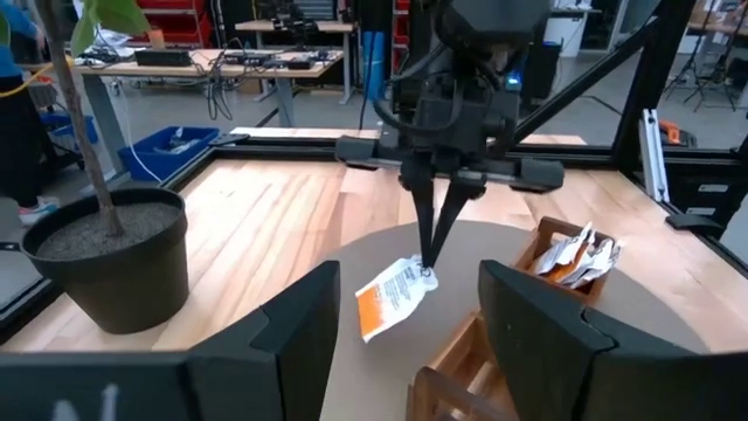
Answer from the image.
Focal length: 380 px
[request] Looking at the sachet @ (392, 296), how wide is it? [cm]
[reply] 7.5 cm
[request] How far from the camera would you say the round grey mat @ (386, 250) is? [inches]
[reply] 17.6 in
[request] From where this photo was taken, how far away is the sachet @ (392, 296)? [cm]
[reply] 31.9 cm
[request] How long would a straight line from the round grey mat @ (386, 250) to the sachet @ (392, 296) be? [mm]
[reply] 131 mm
